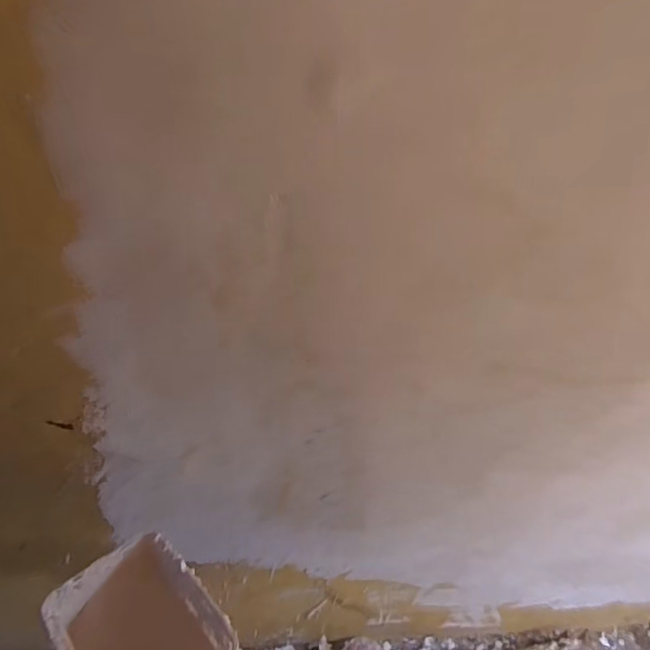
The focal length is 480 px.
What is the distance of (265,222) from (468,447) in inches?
17.51

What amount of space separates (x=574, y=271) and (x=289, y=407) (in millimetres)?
342

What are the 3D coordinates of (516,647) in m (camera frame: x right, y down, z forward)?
(0.526, 0.880, 1.301)

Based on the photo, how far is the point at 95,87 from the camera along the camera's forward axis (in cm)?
32.7

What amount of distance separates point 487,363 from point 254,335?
261 millimetres

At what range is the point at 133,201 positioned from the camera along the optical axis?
382mm

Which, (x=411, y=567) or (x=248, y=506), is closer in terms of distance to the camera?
(x=248, y=506)

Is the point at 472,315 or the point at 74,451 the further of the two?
the point at 74,451

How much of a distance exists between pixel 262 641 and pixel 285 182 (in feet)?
4.25

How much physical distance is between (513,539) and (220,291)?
2.517 ft

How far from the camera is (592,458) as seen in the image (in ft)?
2.18

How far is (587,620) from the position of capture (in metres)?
1.41

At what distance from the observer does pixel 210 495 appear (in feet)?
2.31

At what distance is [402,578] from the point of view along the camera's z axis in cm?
100.1

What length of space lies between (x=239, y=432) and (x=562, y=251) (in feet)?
1.38

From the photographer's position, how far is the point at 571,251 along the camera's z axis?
43.6 cm

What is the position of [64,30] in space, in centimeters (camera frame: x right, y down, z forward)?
(-15.7, -17.9, 30.1)

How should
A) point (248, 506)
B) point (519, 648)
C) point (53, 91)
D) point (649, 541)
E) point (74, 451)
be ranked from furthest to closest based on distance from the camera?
point (519, 648) → point (649, 541) → point (248, 506) → point (74, 451) → point (53, 91)

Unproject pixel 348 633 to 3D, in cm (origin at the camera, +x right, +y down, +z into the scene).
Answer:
(6.8, 84.5, 133.1)

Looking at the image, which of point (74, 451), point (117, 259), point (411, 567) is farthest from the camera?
point (411, 567)

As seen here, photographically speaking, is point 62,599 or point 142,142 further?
point 62,599

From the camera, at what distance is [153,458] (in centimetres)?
62.6

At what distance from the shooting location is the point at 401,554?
91.1 cm
